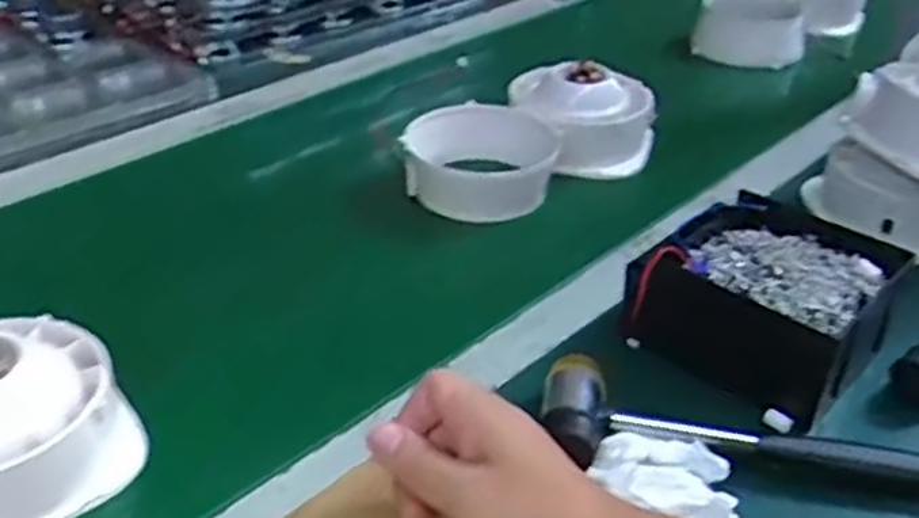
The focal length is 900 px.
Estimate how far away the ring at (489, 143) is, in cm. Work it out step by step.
Opposite edges: (399, 141), (560, 141)
True size: about 14.1 cm
Size in pixels = 560 - 399 = 161 px
Depth = focal length * true size / size in pixels = 900 * 14.1 / 161 = 78.8 cm
